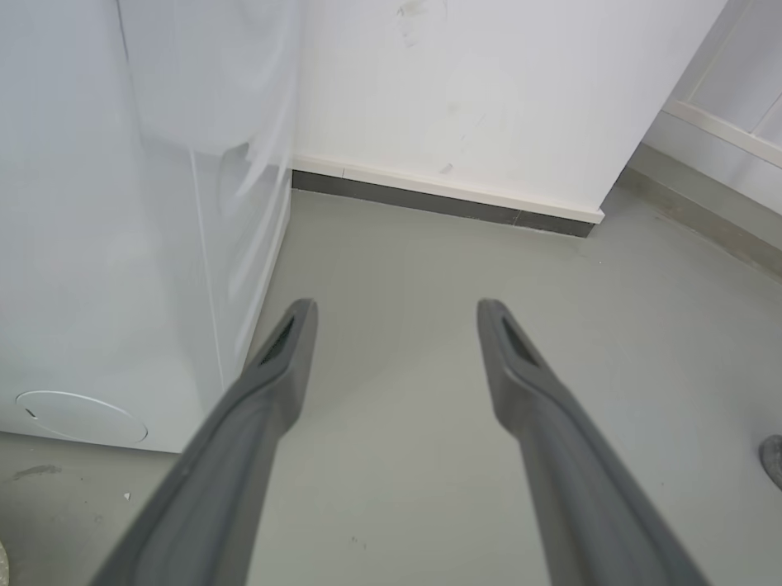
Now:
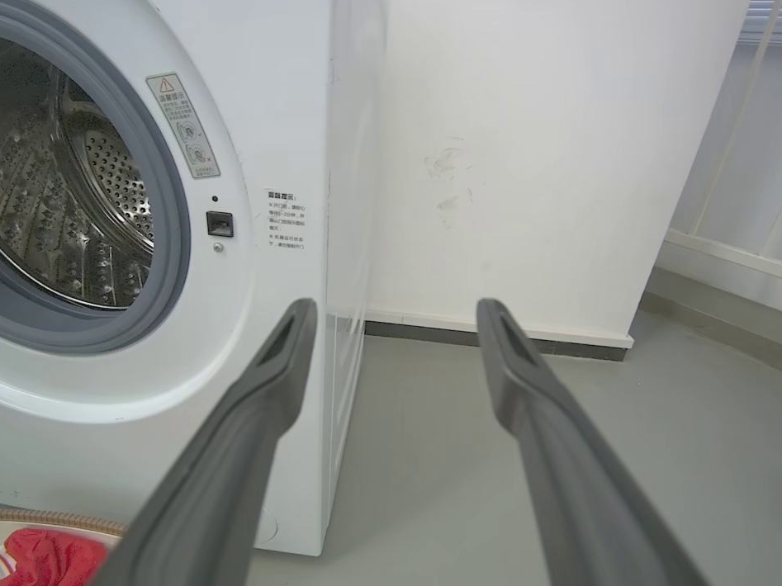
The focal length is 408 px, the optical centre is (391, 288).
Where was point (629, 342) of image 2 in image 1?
[599, 216]
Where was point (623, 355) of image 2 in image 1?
[589, 231]
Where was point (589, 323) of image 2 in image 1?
[561, 192]
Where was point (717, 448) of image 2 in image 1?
[670, 336]
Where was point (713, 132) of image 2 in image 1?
out of view
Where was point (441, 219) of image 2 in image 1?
[400, 31]
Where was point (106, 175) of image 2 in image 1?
out of view
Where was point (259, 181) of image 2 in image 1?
out of view
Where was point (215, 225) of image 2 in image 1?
out of view
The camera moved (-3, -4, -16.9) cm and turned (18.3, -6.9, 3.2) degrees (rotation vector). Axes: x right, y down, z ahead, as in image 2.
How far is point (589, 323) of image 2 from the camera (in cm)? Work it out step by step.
In image 1: (561, 192)
Lens distortion: small
Without the rotation = (561, 192) rotated by (-18.3, 6.9, -3.2) degrees = (614, 312)
Parallax in x = 614 - 589 = 25 px
Pixels from centre = 614 - 391 = 223 px
Depth = (focal length · move right - pixels from centre · move ahead) / parallax = (408 · (-3) - 223 · (-16.9)) / 25 = (-1224 - (-3768.7)) / 25 = 2544.7 / 25 = 101.8 cm
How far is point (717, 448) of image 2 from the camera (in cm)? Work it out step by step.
In image 1: (670, 336)
Lens distortion: too large to triangulate
Estimated depth ≈ 82.4 cm
